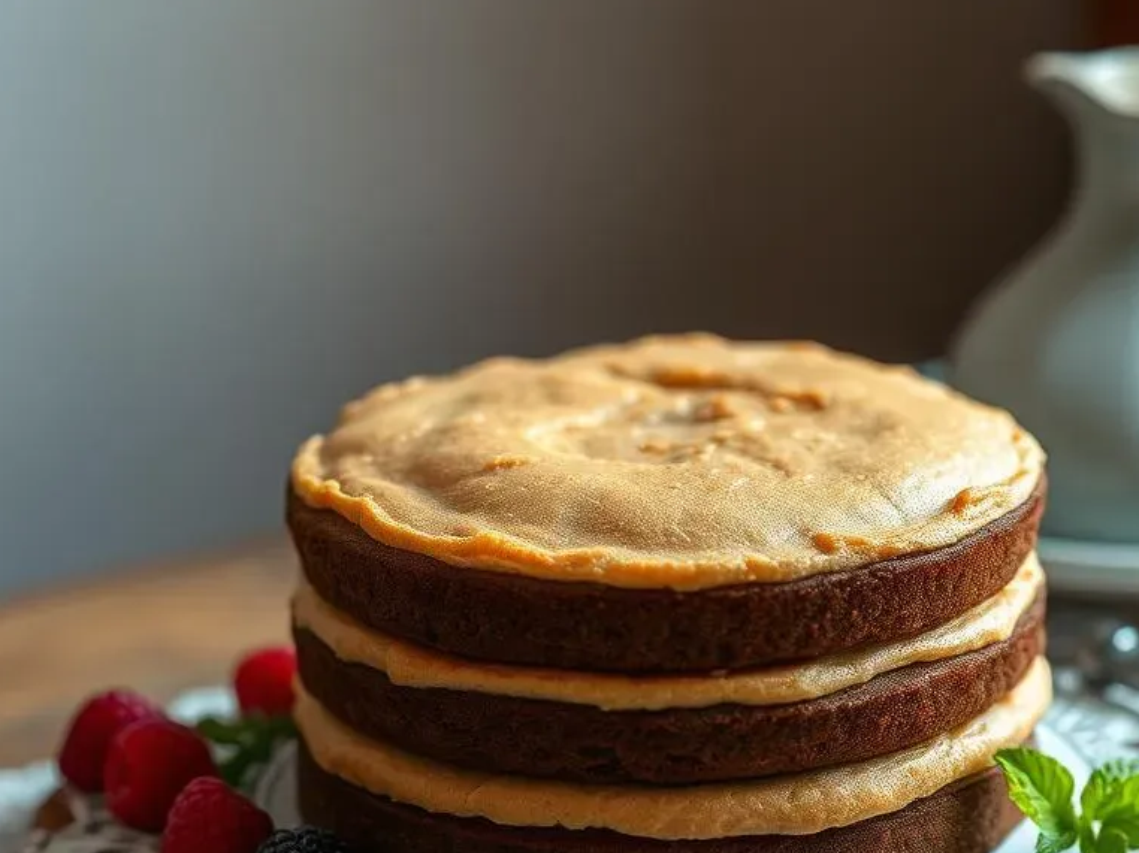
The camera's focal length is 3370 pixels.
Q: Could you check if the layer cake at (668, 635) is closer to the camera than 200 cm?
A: Yes.
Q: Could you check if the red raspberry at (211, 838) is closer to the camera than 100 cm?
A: Yes.
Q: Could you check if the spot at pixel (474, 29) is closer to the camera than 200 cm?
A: Yes.
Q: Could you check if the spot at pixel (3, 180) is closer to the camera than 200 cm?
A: Yes.
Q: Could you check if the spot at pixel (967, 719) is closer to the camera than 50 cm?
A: No.
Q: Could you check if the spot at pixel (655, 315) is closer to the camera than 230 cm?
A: Yes.
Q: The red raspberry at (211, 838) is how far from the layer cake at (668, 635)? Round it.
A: About 11 cm apart.
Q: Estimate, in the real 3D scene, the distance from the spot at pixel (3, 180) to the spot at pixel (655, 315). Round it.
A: My estimate is 25 cm.
